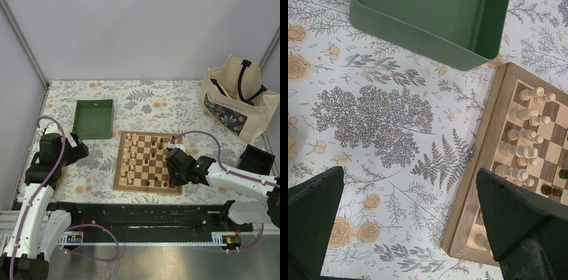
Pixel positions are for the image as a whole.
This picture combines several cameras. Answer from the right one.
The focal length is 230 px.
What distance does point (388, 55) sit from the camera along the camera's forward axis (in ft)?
0.956

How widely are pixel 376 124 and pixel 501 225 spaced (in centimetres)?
21.4

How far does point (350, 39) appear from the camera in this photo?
10.73 inches

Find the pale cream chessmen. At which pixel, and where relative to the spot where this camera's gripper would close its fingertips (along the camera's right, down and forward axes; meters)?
[524, 135], offset (0.145, -0.027, 0.173)

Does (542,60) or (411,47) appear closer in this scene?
(411,47)

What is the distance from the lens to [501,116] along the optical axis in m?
0.333

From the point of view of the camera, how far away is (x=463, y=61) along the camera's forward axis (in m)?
0.302

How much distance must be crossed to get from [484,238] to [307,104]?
29.2cm

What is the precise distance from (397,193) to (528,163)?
0.196 metres

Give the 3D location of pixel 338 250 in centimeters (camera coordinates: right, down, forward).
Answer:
(-11.0, 13.7, 27.0)

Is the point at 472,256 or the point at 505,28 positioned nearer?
the point at 472,256

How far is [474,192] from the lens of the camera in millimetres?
315

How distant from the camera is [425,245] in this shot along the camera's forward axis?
1.035 ft

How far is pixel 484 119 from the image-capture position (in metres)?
0.337

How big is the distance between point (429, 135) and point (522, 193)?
0.222 meters

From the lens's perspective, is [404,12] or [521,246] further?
[404,12]

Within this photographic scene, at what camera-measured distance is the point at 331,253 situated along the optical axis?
0.876 ft

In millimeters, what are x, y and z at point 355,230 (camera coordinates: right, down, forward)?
(-91, 113, 278)
